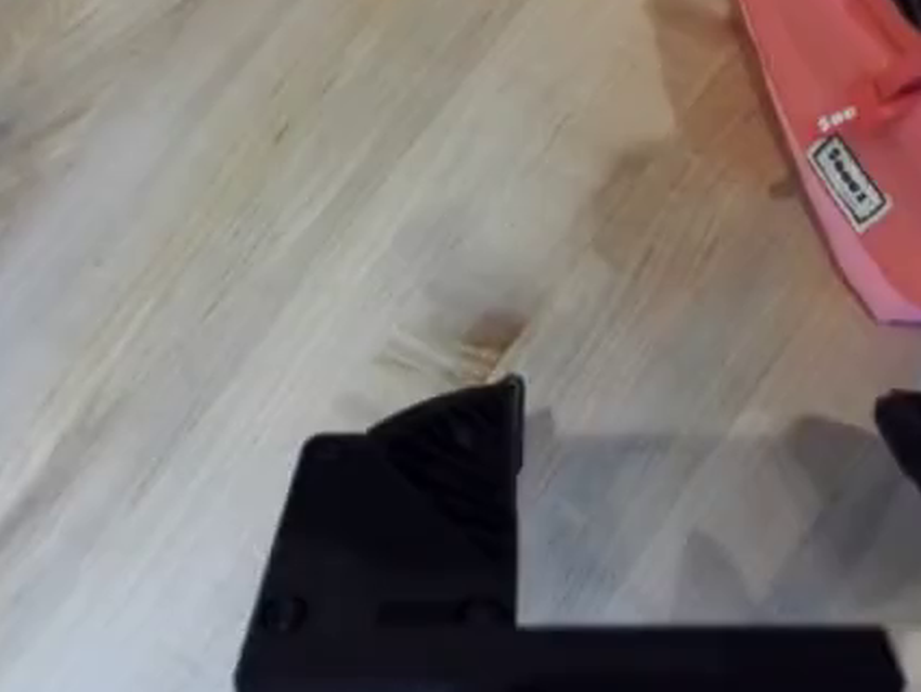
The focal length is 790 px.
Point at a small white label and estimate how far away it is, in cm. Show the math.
Location: (857, 194)
Edge pixels: (817, 144), (878, 221)
Size in pixels = √((878 - 817)² + (221 - 144)²) = 98 px
Physical size ≈ 3.6 cm
Depth = focal length · physical size / size in pixels = 790 · 3.6 / 98 = 29.0 cm
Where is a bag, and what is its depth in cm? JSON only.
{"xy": [909, 113], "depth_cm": 25.0}
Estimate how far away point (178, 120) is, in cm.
37.1
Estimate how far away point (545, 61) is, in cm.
35.8
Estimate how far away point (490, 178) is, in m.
0.35
